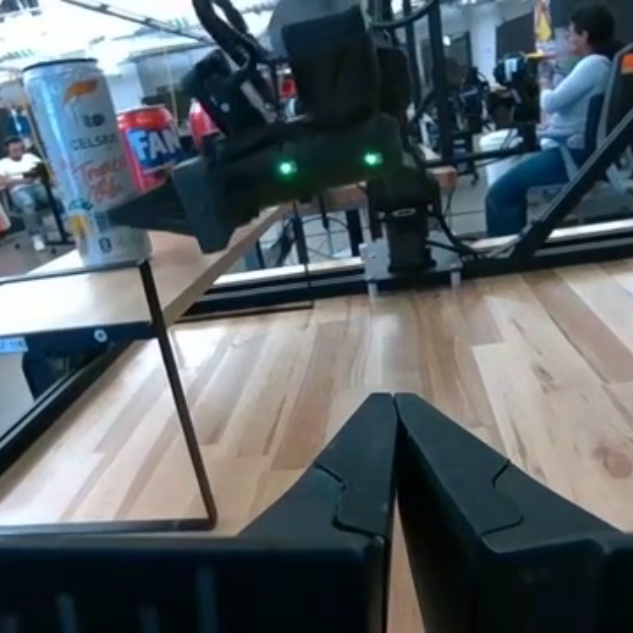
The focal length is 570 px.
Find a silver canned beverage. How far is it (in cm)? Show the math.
Location: (65, 81)
Edges: (58, 60), (122, 259)
Size in pixels = √((122 - 58)² + (259 - 60)²) = 209 px
True size ≈ 14.5 cm
Depth = focal length · true size / size in pixels = 570 · 14.5 / 209 = 39.5 cm
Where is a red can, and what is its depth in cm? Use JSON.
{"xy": [148, 123], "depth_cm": 56.7}
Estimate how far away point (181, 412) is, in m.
0.34
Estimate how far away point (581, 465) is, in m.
0.37
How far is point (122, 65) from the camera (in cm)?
352.6
